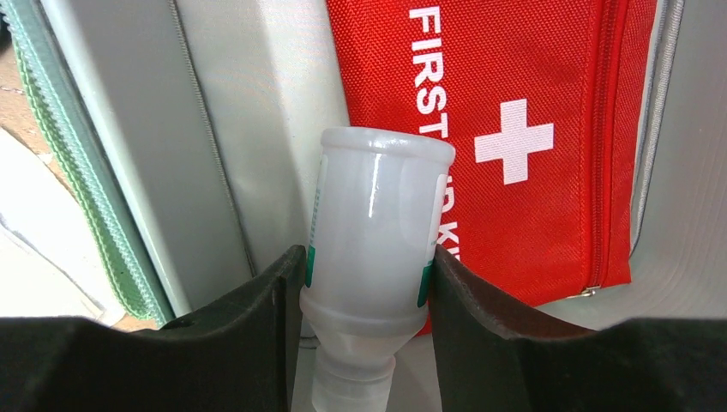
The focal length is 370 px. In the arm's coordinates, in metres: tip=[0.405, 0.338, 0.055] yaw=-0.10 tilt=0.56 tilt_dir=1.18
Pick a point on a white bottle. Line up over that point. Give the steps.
White bottle: at (377, 215)
Spot straight below the gripper: (366, 250)
Offset right in the picture ≈ -0.003 m
Offset up in the picture ≈ 0.028 m
Picture right, in the arm's axes = (cos(yaw), sin(yaw)) = (cos(-0.10), sin(-0.10)) = (0.995, -0.100)
Picture up, in the arm's axes = (-sin(yaw), cos(yaw)) = (0.100, 0.995)
Move = offset right * picture right + offset up * picture up = -0.003 * (0.995, -0.100) + 0.028 * (0.100, 0.995) = (0.000, 0.028) m
Target = tip + move = (0.405, 0.338) + (0.000, 0.028) = (0.405, 0.366) m
Distance to move = sqrt(0.000^2 + 0.028^2) = 0.028 m
Lined up already (within 0.02 m)? 0.028 >= 0.02, so no
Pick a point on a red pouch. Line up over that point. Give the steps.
Red pouch: at (513, 128)
Spot straight below the gripper: (366, 250)
Offset right in the picture ≈ 0.065 m
Offset up in the picture ≈ 0.045 m
Picture right, in the arm's axes = (cos(yaw), sin(yaw)) = (cos(-0.10), sin(-0.10)) = (0.995, -0.100)
Picture up, in the arm's axes = (-sin(yaw), cos(yaw)) = (0.100, 0.995)
Move = offset right * picture right + offset up * picture up = 0.065 * (0.995, -0.100) + 0.045 * (0.100, 0.995) = (0.069, 0.038) m
Target = tip + move = (0.405, 0.338) + (0.069, 0.038) = (0.474, 0.376) m
Distance to move = sqrt(0.069^2 + 0.038^2) = 0.079 m
Lined up already (within 0.02 m)? 0.079 >= 0.02, so no
